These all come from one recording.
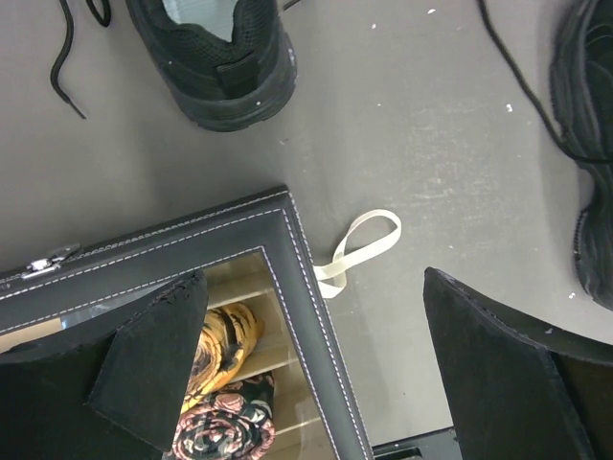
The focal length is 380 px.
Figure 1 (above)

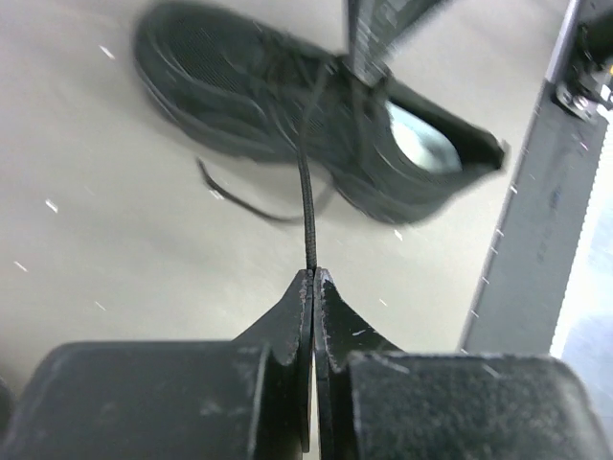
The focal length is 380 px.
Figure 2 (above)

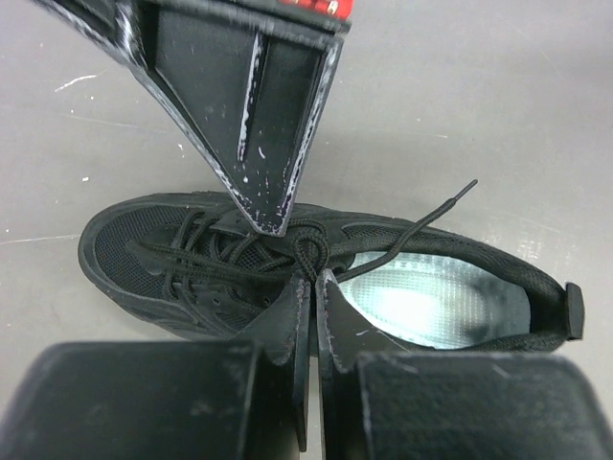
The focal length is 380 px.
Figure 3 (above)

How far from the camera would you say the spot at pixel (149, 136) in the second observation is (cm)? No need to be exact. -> 29
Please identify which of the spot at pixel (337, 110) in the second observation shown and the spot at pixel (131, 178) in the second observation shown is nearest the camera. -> spot at pixel (337, 110) in the second observation shown
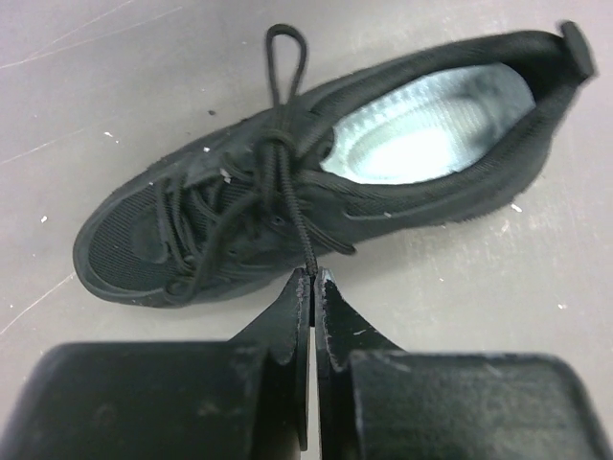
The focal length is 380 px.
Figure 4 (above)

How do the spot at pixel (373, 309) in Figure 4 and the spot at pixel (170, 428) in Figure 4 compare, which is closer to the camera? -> spot at pixel (170, 428) in Figure 4
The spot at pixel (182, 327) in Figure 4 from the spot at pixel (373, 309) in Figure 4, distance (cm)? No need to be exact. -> 14
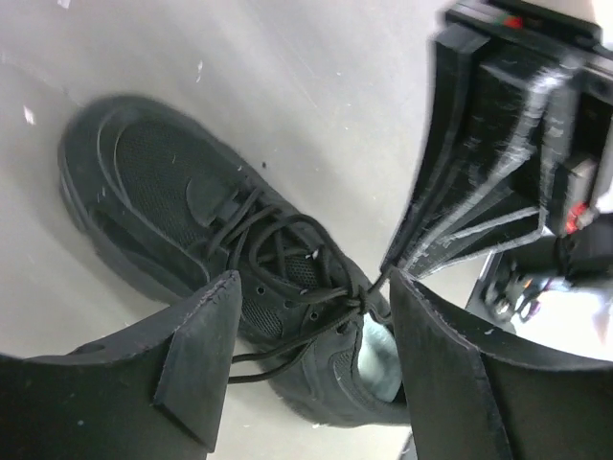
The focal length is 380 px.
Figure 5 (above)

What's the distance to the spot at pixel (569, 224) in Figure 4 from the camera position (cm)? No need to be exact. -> 23
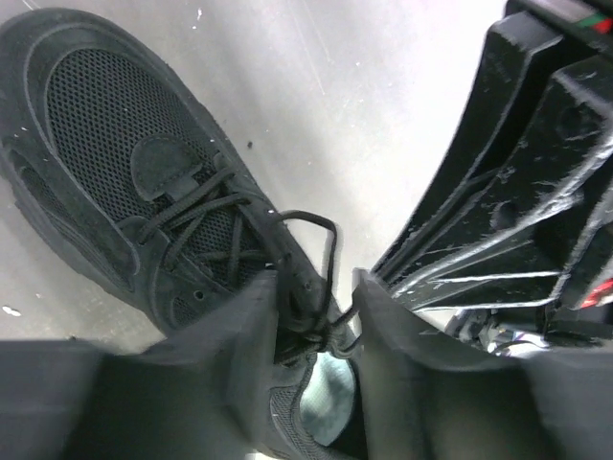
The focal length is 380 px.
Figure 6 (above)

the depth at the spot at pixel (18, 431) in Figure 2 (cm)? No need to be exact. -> 3
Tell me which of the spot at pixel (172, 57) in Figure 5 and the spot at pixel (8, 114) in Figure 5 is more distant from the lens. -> spot at pixel (172, 57) in Figure 5
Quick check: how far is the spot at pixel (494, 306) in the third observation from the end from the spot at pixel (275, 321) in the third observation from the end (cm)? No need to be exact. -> 19
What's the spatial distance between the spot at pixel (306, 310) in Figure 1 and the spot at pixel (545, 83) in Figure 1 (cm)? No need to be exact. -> 27
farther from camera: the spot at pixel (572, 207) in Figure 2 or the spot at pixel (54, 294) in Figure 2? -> spot at pixel (572, 207) in Figure 2
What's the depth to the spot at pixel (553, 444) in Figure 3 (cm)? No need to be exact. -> 3
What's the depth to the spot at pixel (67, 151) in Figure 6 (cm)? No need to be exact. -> 14
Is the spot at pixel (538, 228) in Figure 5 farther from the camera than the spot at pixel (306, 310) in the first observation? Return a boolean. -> False
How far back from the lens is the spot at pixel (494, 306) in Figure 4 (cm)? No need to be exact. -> 23
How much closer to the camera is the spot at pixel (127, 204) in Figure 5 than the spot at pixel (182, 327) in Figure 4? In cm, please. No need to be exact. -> 9
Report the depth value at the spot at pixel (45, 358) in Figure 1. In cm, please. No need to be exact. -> 6
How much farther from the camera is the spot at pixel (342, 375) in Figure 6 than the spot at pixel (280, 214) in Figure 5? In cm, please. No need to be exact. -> 4
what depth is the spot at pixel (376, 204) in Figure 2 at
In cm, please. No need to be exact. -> 32
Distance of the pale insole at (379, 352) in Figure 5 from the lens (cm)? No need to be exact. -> 28
